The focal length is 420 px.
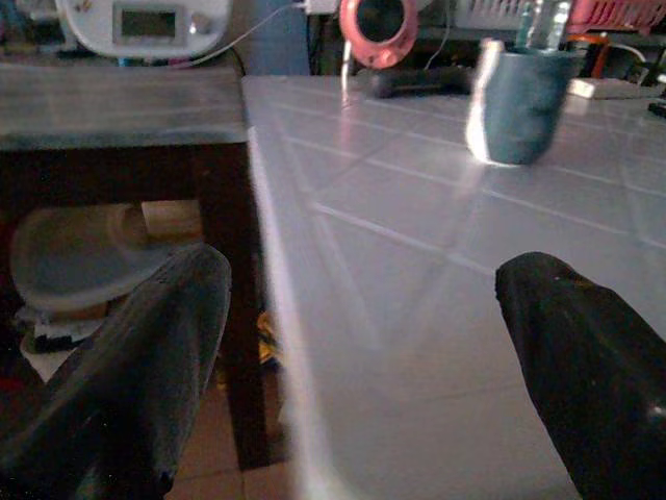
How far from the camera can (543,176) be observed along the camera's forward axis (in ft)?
1.303

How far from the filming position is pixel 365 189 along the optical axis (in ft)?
1.151

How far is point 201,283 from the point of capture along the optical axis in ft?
0.273

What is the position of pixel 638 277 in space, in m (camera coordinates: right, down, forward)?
(0.186, 0.021, 0.255)

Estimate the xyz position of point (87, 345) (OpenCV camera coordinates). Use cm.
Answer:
(-3.7, 1.6, 6.4)

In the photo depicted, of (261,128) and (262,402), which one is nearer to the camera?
(261,128)

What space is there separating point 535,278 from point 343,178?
0.291 m

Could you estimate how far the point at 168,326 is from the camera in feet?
0.228

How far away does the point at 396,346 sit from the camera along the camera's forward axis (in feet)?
0.625

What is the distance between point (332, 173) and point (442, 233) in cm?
12.8

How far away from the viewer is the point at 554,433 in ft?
0.257

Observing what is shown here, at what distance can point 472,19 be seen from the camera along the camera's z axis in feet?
2.627

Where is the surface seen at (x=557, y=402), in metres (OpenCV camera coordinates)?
(0.041, 0.029, 0.077)

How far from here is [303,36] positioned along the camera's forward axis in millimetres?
903

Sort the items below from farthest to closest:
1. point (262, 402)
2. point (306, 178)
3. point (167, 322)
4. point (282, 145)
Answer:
1. point (262, 402)
2. point (282, 145)
3. point (306, 178)
4. point (167, 322)

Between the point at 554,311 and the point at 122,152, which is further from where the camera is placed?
the point at 122,152

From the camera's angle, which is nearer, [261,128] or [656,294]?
[656,294]

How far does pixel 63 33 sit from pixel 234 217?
2.086 feet

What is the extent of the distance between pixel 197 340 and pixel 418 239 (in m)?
0.220

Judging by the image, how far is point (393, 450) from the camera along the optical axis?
14.0 cm

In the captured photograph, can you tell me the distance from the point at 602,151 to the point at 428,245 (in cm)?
32.0

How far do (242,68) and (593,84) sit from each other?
64.8 cm

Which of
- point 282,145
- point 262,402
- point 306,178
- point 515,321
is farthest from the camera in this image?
point 262,402
